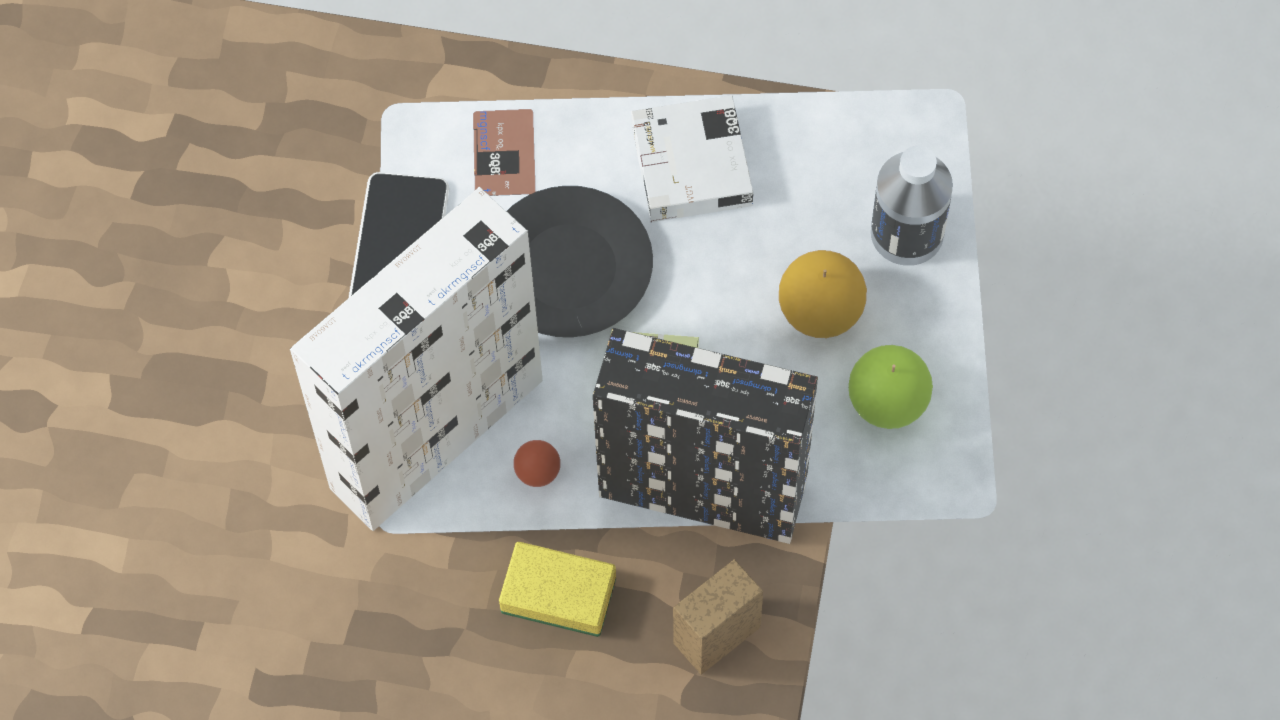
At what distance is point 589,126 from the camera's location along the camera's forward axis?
263.8 centimetres

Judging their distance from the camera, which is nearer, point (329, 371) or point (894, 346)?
point (329, 371)

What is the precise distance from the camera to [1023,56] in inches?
147.15

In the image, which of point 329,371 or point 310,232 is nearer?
point 329,371

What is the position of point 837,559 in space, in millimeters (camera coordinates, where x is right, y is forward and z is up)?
(231, 3460, -234)

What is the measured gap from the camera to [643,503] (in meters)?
2.476

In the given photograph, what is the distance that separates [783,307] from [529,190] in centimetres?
26.1

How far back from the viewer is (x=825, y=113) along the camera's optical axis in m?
2.641

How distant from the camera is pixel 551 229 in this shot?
102.01 inches

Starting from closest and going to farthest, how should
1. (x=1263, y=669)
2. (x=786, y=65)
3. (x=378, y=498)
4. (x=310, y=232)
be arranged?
(x=378, y=498) < (x=310, y=232) < (x=1263, y=669) < (x=786, y=65)

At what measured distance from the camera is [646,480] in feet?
7.962

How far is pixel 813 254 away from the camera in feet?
8.248

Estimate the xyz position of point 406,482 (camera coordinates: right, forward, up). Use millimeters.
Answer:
(-194, 2458, -102)

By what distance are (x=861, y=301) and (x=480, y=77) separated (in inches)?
16.47

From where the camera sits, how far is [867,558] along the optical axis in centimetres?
346.0

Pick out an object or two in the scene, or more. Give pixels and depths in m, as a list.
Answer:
- box (703, 434): 2.307 m

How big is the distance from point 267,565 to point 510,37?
1422 millimetres

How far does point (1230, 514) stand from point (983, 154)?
552 mm
